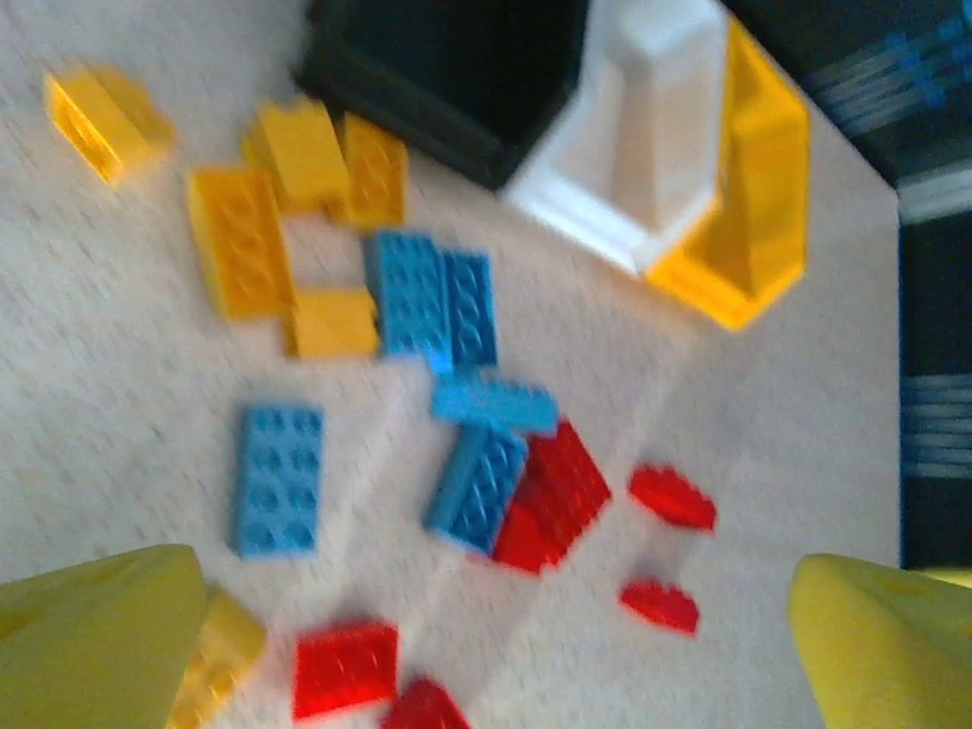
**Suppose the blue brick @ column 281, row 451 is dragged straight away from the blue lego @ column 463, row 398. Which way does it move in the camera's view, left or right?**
left

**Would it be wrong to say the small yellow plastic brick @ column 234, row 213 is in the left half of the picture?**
no

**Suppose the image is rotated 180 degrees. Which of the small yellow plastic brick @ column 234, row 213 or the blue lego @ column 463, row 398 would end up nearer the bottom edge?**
the small yellow plastic brick

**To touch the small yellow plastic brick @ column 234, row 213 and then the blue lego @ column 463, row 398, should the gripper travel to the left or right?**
right

